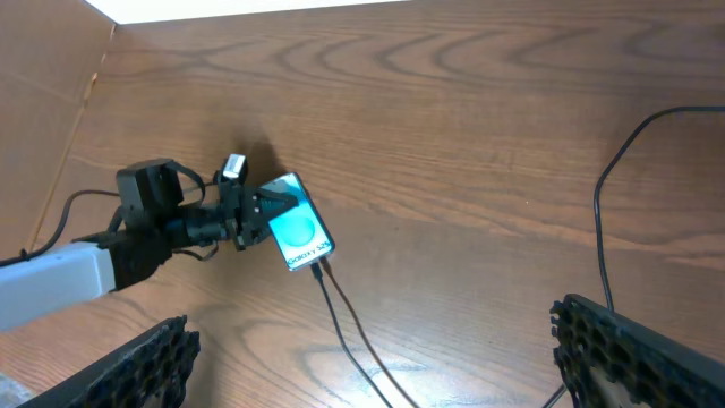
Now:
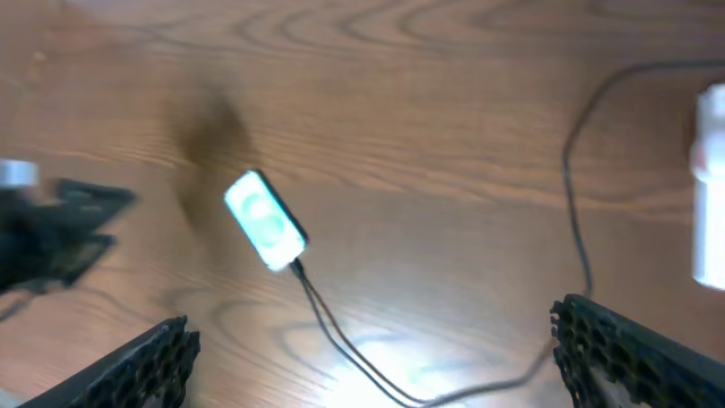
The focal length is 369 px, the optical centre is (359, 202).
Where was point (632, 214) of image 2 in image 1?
[669, 257]
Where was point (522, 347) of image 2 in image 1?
[547, 386]
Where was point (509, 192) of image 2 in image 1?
[539, 227]
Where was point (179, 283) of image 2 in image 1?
[207, 299]
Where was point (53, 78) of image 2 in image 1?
[104, 97]
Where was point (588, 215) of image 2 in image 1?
[620, 256]
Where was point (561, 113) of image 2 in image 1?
[595, 151]
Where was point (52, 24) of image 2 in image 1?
[107, 47]
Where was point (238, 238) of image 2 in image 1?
[266, 258]
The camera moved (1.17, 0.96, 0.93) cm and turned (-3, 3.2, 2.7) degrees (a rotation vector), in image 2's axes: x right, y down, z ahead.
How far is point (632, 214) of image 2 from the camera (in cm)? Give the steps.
Same point in image 1: (669, 257)
Lens distortion: small
With the camera's turn undone = (669, 257) rotated by (3, -3.2, -2.7) degrees = (636, 222)
Shift in y = 222 - 214 = 8 px, too small to triangulate
Depth by eye: about 40.3 cm
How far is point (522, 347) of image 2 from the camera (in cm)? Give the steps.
Same point in image 1: (547, 386)
Lens distortion: small
With the camera's turn undone = (547, 386) rotated by (3, -3.2, -2.7) degrees = (525, 350)
Shift in x = 525 - 522 = 3 px, too small to triangulate
Depth by eye: about 41.5 cm
